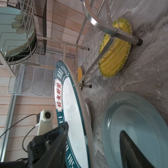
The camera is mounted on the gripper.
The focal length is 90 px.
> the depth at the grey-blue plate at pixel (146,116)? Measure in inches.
approximately 7.1 inches
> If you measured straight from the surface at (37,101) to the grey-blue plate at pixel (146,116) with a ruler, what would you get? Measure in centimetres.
approximately 78.3 centimetres
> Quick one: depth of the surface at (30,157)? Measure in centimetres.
approximately 22.9 centimetres
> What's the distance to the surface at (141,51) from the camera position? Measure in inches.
approximately 8.7 inches
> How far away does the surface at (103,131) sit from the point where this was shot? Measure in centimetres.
approximately 31.6 centimetres
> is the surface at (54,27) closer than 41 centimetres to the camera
no
